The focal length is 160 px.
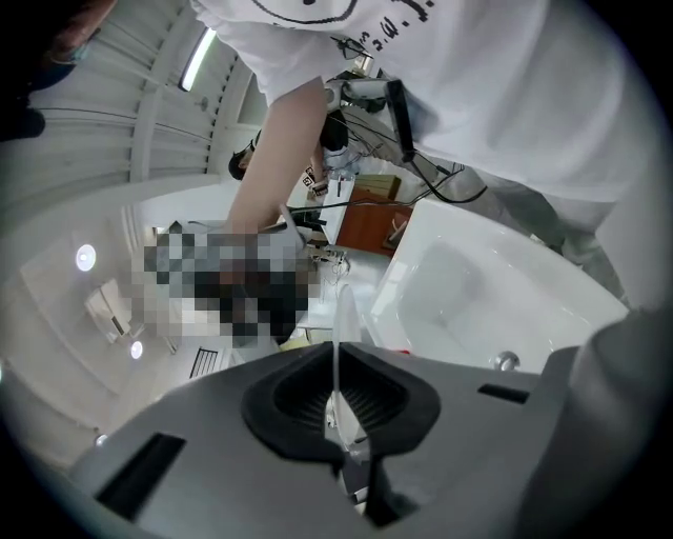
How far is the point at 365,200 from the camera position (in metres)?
0.967

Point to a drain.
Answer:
[506,361]

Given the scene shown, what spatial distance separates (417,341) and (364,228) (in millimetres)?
859

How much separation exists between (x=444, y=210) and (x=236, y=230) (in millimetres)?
393

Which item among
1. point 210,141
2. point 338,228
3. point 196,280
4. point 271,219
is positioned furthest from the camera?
point 210,141

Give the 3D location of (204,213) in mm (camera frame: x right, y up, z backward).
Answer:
(-2798, 1150, -2790)

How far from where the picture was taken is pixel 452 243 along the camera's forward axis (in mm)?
299

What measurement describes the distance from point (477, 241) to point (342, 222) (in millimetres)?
802

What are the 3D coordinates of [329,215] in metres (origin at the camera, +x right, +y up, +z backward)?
(-0.031, 0.384, -1.163)

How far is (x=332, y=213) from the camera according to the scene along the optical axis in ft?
3.608

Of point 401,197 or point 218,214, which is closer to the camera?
point 401,197

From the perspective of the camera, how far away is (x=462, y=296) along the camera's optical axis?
312mm

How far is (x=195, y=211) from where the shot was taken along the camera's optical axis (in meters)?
2.693

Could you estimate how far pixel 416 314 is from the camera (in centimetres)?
37.4

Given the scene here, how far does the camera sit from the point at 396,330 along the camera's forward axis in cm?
37.4

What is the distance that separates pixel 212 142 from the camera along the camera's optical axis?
2.222 metres

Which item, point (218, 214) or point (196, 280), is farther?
point (218, 214)

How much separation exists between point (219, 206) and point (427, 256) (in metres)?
3.844
